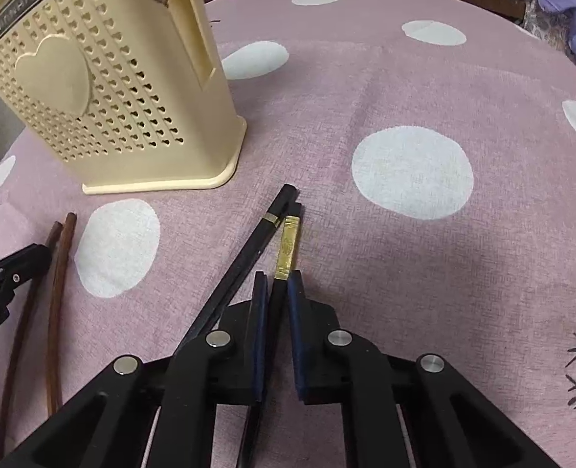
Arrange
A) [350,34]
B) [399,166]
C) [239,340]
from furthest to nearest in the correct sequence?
[350,34] → [399,166] → [239,340]

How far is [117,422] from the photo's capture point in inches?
1.85

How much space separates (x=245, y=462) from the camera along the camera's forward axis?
0.096 meters

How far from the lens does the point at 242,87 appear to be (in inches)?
8.68

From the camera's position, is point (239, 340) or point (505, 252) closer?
point (239, 340)

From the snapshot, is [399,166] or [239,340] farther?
[399,166]

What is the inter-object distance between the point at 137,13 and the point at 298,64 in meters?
0.171

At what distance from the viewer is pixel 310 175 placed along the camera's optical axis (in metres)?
0.162

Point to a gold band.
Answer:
[287,248]

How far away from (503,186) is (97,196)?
0.268 metres

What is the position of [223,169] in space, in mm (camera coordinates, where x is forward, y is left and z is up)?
(169, 38, 37)

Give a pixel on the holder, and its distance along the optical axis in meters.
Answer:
(104, 83), 0.107 meters

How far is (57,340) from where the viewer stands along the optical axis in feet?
0.444

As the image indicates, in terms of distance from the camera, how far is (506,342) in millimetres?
99

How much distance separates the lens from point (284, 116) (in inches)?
7.54

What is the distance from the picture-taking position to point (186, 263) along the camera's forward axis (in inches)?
5.85

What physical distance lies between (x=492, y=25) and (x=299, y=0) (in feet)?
0.869

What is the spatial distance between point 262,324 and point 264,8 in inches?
16.24

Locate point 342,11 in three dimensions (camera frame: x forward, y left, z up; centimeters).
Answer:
(28.1, -6.8, 26.1)
